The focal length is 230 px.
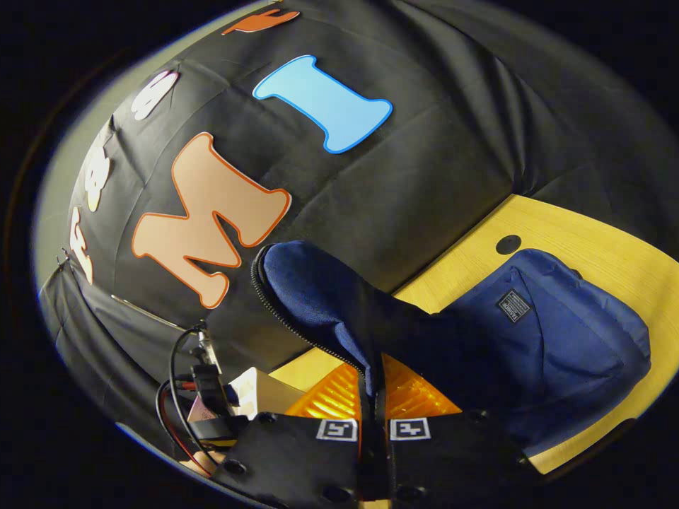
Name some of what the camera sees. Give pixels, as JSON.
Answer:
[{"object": "table", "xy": [600, 247]}]

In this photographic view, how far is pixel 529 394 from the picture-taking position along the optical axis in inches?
5.07

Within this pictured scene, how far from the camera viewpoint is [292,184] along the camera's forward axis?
0.406m

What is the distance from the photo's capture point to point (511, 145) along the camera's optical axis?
352 millimetres

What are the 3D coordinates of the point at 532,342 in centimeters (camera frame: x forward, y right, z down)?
(17.4, 22.4, 12.0)

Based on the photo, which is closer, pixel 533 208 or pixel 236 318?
pixel 533 208

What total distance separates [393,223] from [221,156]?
0.394m

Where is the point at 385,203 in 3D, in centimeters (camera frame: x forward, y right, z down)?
(42.6, 8.8, -11.5)

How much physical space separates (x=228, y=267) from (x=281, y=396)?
32.0 cm

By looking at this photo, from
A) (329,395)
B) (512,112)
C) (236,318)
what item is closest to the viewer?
(329,395)

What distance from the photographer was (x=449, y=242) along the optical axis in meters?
0.473

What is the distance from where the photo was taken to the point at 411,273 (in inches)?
19.62

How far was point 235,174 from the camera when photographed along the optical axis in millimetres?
390

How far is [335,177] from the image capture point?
0.405 meters

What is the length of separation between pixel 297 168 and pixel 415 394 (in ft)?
1.387

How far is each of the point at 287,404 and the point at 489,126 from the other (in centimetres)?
76.9

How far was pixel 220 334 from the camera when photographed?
1.814 ft
